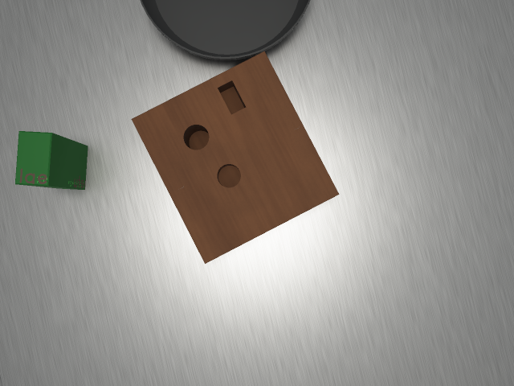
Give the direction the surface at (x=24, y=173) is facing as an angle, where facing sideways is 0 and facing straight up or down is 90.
~90°
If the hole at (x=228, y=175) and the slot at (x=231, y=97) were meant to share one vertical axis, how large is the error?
~6 centimeters
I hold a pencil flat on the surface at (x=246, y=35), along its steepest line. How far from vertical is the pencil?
~90°
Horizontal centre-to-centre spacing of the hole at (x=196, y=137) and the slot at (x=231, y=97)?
~4 centimeters
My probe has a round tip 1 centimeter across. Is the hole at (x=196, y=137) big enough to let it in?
yes
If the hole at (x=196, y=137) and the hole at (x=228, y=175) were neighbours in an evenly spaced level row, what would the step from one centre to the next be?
~4 centimeters
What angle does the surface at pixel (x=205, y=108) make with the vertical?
~90°
